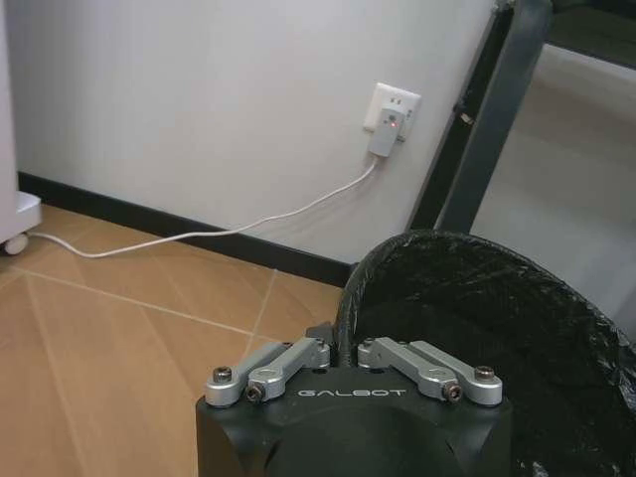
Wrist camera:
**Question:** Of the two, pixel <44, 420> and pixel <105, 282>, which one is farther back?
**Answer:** Pixel <105, 282>

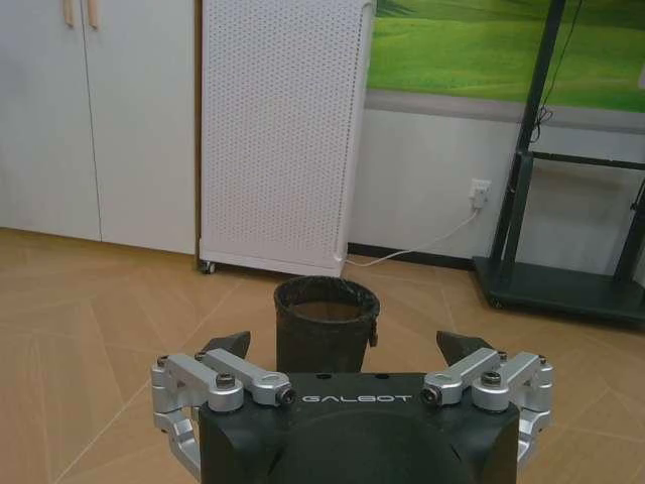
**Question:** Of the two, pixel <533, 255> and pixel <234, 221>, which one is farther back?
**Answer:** Pixel <533, 255>

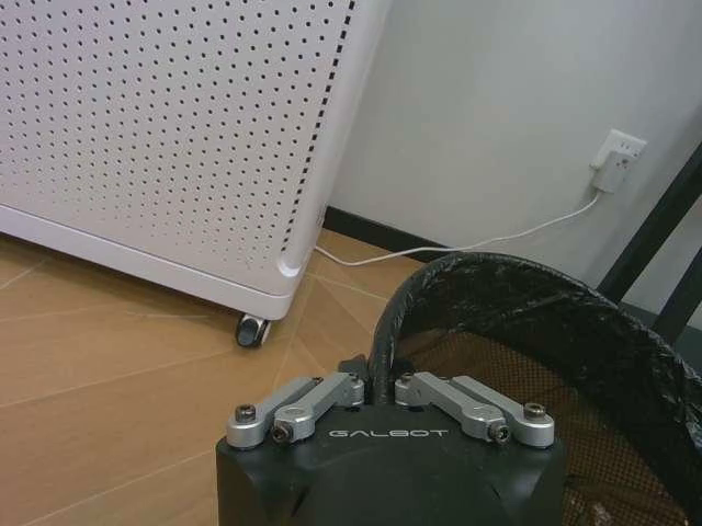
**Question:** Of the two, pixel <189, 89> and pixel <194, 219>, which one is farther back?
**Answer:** Pixel <194, 219>

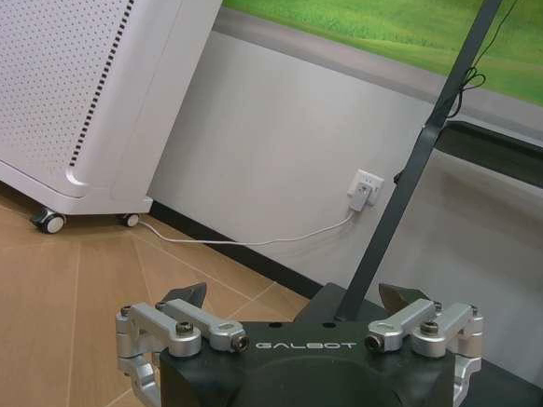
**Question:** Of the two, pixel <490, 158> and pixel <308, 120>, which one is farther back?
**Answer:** Pixel <308, 120>

